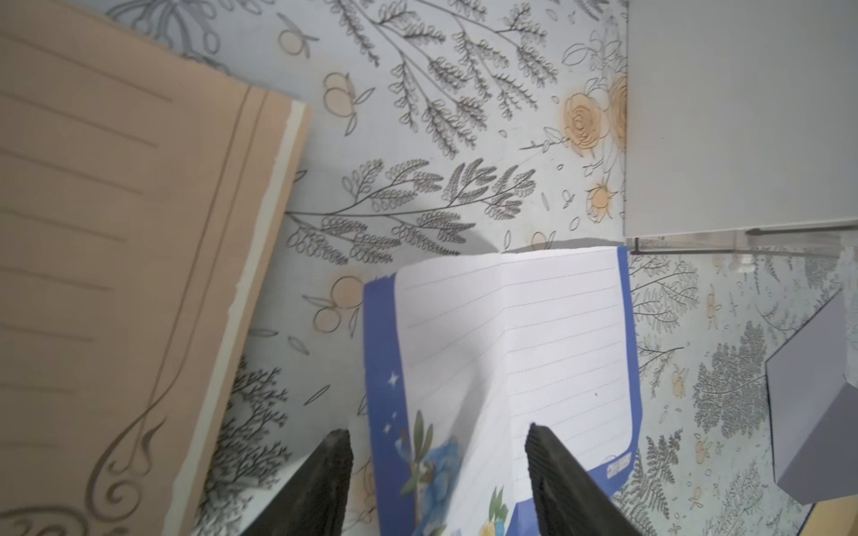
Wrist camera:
Q: Which horizontal and vertical shift centers the end effector on the blue-bordered lined sheet at <498, 339>? Roughly is fine.
A: 1 in to the right / 0 in up
